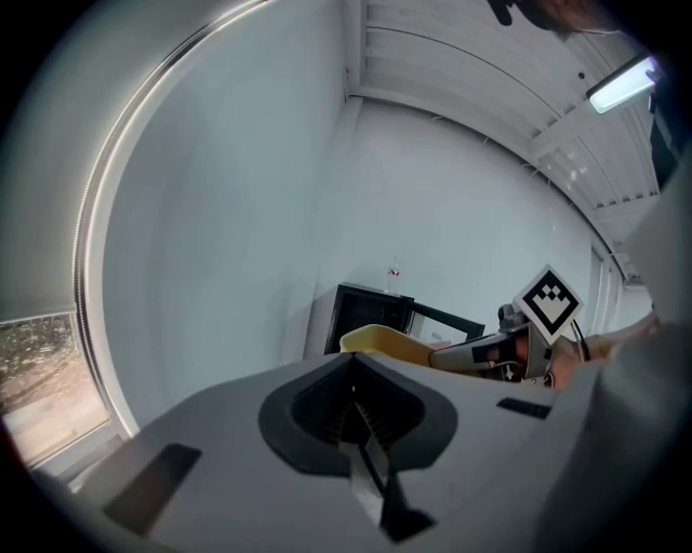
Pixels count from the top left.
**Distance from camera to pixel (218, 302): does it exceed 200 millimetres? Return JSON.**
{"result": true}

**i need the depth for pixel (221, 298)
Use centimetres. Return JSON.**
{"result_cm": 43.0}

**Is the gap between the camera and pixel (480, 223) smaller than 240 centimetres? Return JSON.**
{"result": true}

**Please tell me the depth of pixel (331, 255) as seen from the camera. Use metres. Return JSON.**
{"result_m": 1.154}

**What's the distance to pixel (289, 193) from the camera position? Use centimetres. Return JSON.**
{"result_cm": 72.3}

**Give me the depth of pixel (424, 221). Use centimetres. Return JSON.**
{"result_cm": 113.4}

